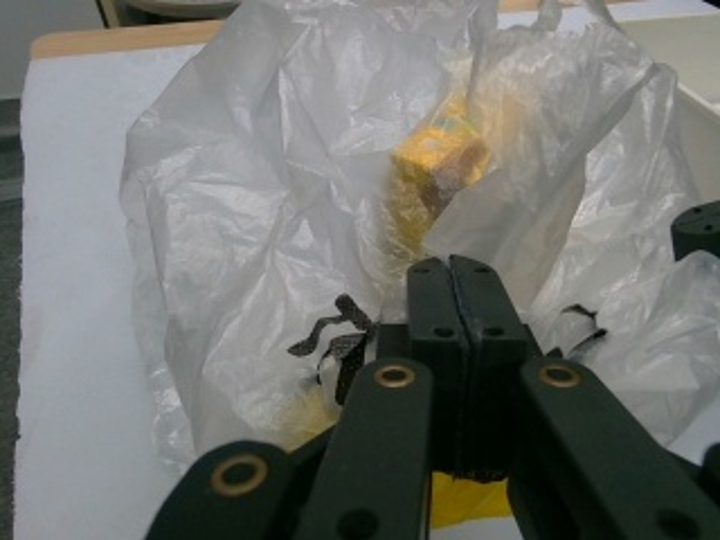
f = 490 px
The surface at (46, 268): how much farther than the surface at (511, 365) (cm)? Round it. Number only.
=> 19
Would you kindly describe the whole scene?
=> A crumpled, translucent plastic bag lies on a white-covered table, with a yellow item showing inside it. The dark jaws of a gripper with brass-coloured rings reach in from the bottom of the view. Part of a pale container is visible at the right.
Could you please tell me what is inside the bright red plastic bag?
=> The bag is actually clear or whitish, not red.
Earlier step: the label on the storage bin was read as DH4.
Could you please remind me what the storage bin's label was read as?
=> The storage bin's label was read as DH4.
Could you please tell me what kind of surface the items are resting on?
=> They are resting on a white covering laid over a table with a light wooden edge.
